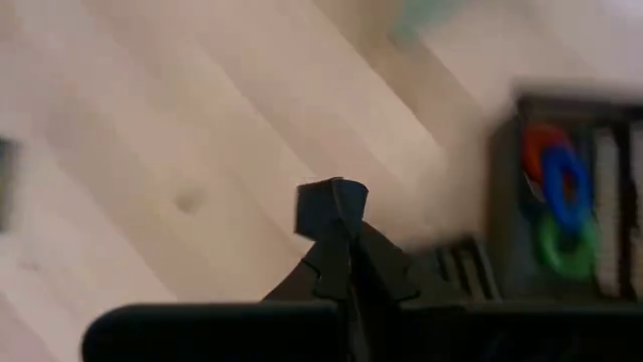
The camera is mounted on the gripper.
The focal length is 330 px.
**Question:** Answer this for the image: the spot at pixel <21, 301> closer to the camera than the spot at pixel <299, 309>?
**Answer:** no

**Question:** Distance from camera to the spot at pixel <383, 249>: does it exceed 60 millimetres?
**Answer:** yes

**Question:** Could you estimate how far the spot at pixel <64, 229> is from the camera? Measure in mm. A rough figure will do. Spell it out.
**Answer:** two hundred forty-seven millimetres

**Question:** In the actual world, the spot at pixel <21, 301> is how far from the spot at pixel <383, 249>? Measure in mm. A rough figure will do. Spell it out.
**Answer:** two hundred ninety-seven millimetres

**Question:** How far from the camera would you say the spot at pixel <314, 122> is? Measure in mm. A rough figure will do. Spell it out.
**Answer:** two hundred sixty-one millimetres

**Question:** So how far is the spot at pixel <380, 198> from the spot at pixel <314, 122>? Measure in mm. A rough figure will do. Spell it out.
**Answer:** eighty millimetres

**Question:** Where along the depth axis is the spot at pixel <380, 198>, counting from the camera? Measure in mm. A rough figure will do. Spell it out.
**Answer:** two hundred sixty millimetres

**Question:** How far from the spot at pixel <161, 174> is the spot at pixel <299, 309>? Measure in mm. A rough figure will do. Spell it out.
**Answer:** two hundred fifty-one millimetres

